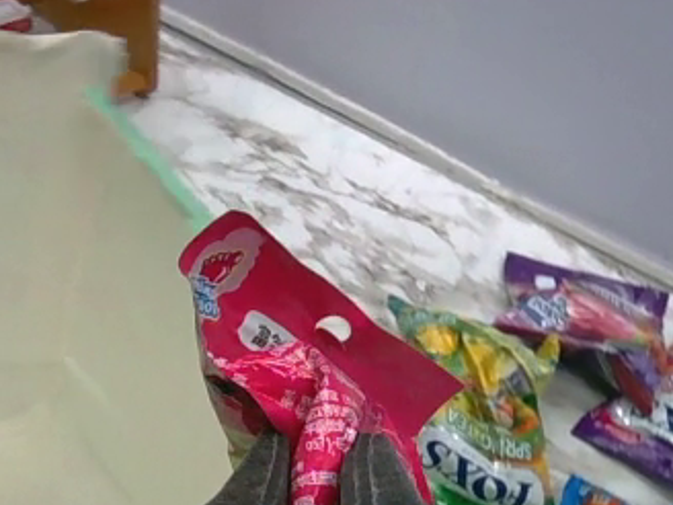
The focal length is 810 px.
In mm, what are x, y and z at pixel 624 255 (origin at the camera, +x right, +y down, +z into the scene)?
(255, 3, 712)

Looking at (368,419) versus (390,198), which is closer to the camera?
(368,419)

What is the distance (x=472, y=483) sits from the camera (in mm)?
456

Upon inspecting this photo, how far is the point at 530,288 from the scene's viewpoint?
2.068 feet

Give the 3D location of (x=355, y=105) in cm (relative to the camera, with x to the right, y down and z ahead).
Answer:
(1.9, -13.9, 79.8)

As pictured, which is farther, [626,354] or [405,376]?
[626,354]

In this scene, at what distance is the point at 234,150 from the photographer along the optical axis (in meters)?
0.71

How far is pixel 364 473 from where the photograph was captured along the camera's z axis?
11.5 centimetres

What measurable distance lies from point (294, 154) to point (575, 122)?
243 mm

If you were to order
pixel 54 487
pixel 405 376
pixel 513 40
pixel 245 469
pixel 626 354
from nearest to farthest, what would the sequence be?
1. pixel 245 469
2. pixel 405 376
3. pixel 54 487
4. pixel 626 354
5. pixel 513 40

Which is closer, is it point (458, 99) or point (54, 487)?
point (54, 487)

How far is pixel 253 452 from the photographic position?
126 millimetres

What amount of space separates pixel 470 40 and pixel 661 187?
20.5 centimetres

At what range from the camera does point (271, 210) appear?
0.66 meters

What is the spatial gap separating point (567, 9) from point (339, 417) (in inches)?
23.35

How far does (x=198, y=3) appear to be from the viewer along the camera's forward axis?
0.85 m

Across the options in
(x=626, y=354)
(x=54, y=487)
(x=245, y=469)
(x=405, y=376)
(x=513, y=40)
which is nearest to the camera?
(x=245, y=469)

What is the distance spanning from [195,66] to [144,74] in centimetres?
8.5

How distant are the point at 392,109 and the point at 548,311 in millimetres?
305

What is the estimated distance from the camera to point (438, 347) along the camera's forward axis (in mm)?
489

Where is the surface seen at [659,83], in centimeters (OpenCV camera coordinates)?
(25.4, -13.2, 64.4)

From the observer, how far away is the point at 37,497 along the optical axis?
417mm

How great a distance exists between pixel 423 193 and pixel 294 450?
1.959 feet
